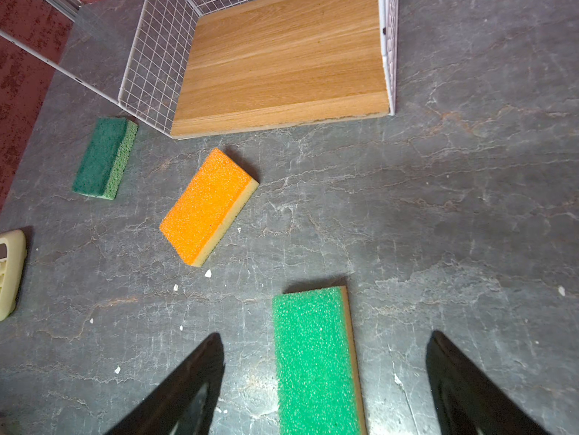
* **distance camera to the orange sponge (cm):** 28.3
